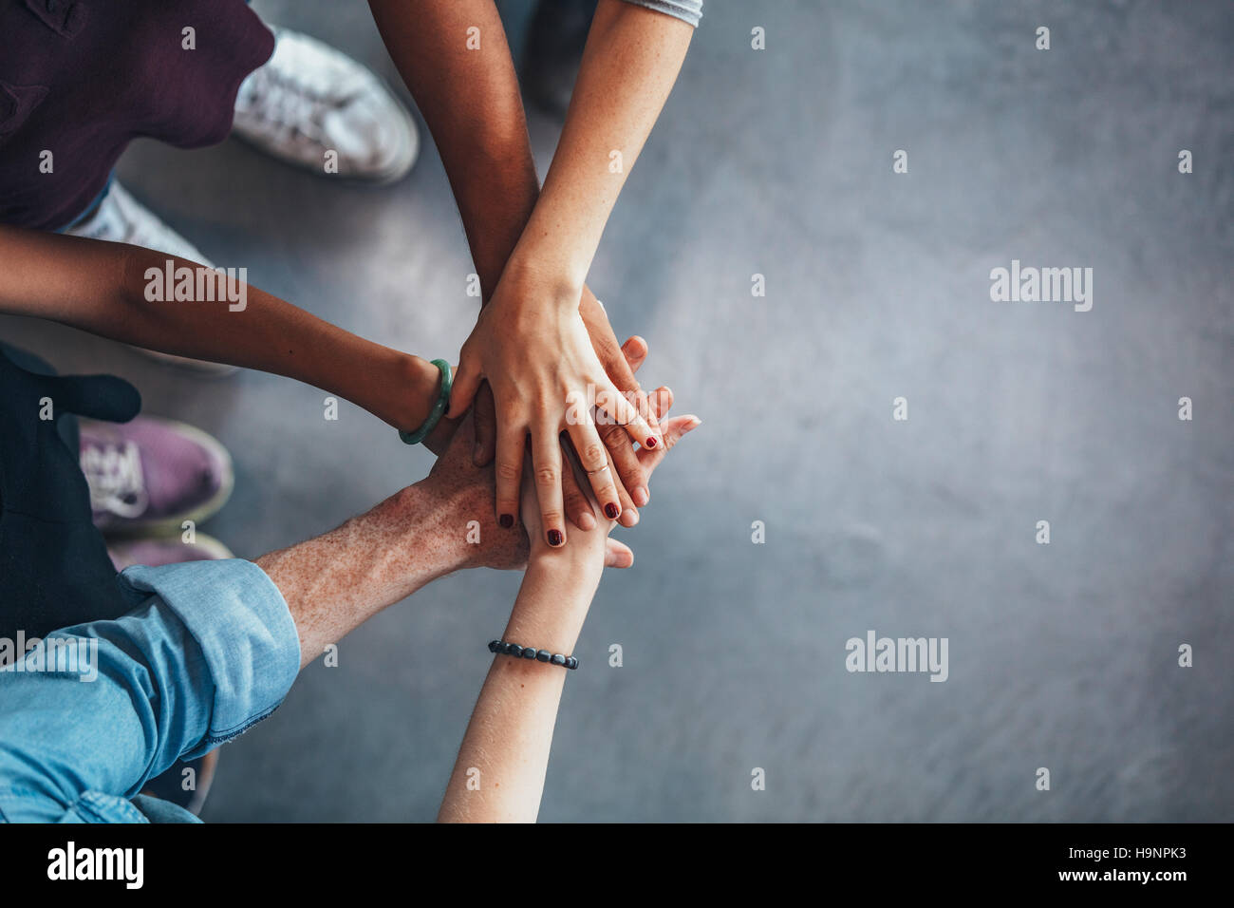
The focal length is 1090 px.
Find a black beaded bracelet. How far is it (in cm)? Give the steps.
Location: (532, 653)
Endpoints: (489, 645), (578, 664)
Size in pixels = sqrt((578 - 489)**2 + (664 - 645)**2) = 91 px
Actual size ~ 5.9 cm
Distance from the camera = focal length * actual size / size in pixels = 1090 * 5.9 / 91 = 70.7 cm
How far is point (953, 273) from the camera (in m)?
1.05
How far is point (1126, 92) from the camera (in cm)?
106.6
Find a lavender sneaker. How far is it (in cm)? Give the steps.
Location: (152, 475)
Endpoints: (82, 467), (233, 483)
Size in pixels = sqrt((233 - 82)**2 + (483 - 467)**2) = 152 px
Actual size ~ 13.7 cm
Distance from the camera = focal length * actual size / size in pixels = 1090 * 13.7 / 152 = 98.2 cm
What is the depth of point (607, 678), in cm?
101.2
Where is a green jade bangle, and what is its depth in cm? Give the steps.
Location: (436, 407)
Endpoints: (415, 444), (449, 365)
Size in pixels = sqrt((449 - 415)**2 + (444 - 365)**2) = 86 px
Actual size ~ 6.3 cm
Distance from the camera = focal length * actual size / size in pixels = 1090 * 6.3 / 86 = 79.8 cm
